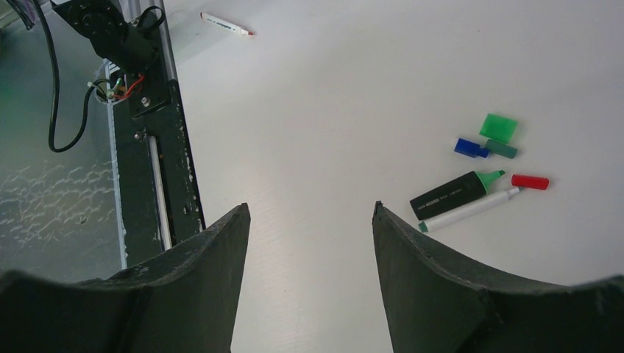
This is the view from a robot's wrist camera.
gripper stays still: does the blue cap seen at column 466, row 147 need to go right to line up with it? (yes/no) No.
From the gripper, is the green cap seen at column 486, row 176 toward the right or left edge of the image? Right.
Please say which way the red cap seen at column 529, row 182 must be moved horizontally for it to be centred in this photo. Left.
